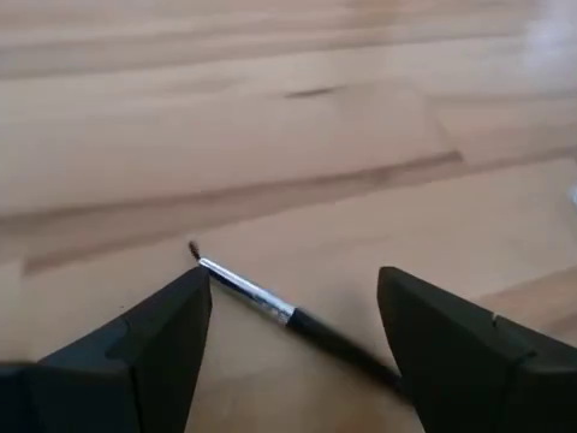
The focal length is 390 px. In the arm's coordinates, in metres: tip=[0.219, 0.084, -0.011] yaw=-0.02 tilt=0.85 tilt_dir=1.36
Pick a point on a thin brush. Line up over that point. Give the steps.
Thin brush: at (277, 308)
Going straight down, the gripper lands at: (296, 289)
Error right in the picture ≈ -0.006 m
Error up in the picture ≈ -0.006 m
Picture right, in the arm's axes = (cos(yaw), sin(yaw)) = (cos(-0.02), sin(-0.02)) = (1.000, -0.020)
Picture up, in the arm's axes = (-sin(yaw), cos(yaw)) = (0.020, 1.000)
Move = error right × picture right + error up × picture up = -0.006 × (1.000, -0.020) + (-0.006) × (0.020, 1.000) = (-0.006, -0.006) m
New position = tip + move = (0.219, 0.084) + (-0.006, -0.006) = (0.213, 0.078) m
Length of the move = √((-0.006)² + (-0.006)²) = 0.008 m
Lined up to begin with (within 0.02 m)? 0.008 < 0.02, so yes
